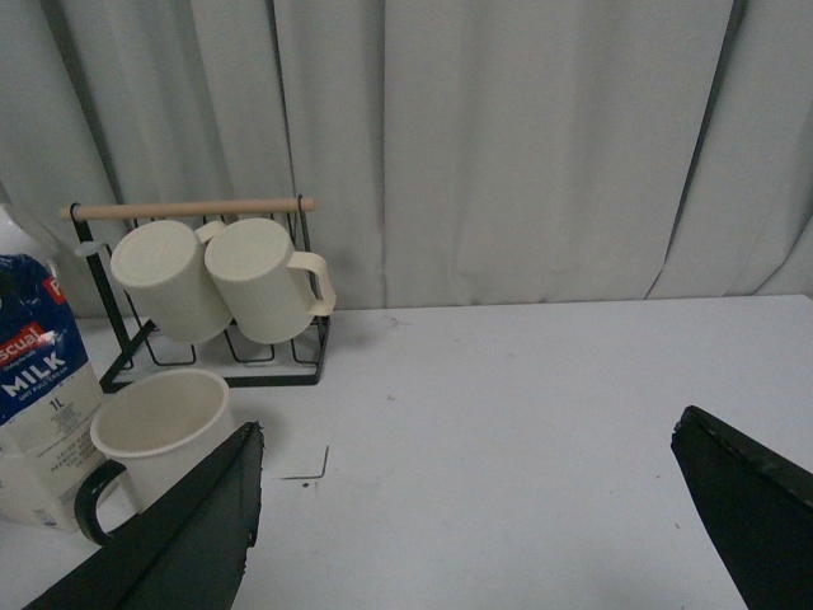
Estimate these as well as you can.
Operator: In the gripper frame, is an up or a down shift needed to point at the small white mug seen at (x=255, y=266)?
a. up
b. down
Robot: b
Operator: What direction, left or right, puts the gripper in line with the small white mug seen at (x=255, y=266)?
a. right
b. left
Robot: b
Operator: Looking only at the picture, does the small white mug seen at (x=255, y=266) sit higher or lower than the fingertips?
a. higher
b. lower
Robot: a
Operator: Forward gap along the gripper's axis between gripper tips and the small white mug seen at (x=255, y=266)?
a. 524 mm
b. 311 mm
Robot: b
